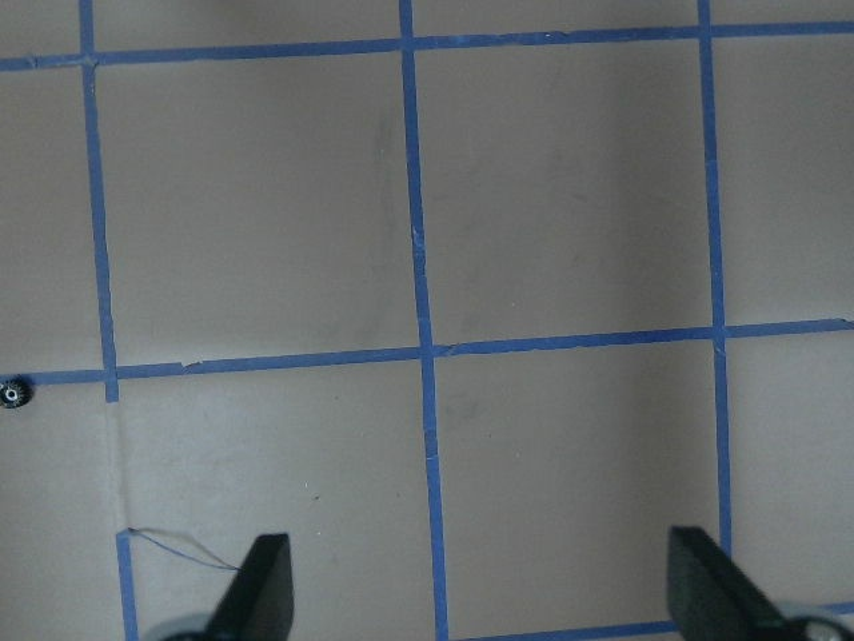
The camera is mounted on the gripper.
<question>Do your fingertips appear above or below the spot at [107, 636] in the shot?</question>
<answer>Above</answer>
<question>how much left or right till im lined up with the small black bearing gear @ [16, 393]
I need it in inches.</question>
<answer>12.9 in to the left</answer>
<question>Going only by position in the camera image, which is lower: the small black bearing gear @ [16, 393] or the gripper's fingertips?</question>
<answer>The gripper's fingertips</answer>
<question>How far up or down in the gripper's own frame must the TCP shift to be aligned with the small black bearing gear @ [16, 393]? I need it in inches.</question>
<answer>1.3 in down</answer>
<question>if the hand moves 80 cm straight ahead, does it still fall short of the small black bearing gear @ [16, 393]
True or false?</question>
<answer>False</answer>
